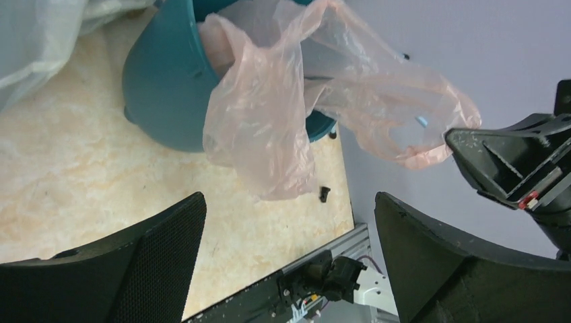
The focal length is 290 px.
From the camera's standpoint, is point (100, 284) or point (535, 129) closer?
point (100, 284)

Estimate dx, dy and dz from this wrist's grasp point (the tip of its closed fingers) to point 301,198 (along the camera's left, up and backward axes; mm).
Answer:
(-28, -75, -586)

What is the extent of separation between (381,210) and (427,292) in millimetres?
49

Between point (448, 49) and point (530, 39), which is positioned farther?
point (448, 49)

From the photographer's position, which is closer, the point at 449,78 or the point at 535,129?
the point at 535,129

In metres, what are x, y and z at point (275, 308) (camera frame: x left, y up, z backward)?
(0.031, -0.318, -0.626)

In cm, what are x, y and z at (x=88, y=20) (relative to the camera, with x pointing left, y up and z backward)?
(22.8, 15.9, -32.5)

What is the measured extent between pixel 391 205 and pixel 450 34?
2.520ft

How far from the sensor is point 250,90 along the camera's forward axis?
212 millimetres

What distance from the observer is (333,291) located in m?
0.59

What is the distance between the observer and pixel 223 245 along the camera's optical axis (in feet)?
1.83

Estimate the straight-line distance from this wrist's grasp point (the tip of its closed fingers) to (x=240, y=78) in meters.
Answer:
0.10

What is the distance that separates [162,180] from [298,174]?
34.4cm

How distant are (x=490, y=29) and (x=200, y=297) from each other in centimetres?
83.8

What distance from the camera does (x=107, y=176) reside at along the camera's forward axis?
1.400 ft

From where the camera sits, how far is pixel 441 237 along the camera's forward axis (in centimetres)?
8.8

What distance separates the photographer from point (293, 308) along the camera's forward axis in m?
0.66

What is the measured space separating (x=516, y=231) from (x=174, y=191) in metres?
0.75

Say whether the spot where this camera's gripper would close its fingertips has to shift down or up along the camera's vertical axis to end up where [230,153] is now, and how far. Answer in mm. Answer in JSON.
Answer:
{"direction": "up", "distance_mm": 25}

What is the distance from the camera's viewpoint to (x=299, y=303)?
67.7cm

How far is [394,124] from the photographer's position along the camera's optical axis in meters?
0.29

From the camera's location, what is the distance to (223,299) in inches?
21.38

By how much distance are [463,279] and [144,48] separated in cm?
38.9

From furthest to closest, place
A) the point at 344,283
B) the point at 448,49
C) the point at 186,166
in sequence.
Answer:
the point at 448,49 → the point at 344,283 → the point at 186,166

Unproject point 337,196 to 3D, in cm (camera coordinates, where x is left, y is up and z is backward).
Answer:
(-13.8, -10.1, -84.7)

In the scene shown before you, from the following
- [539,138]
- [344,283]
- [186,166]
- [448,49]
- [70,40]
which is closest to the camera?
[539,138]

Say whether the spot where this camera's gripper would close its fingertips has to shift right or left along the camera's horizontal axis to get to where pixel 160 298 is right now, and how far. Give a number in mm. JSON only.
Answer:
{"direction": "left", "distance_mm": 44}
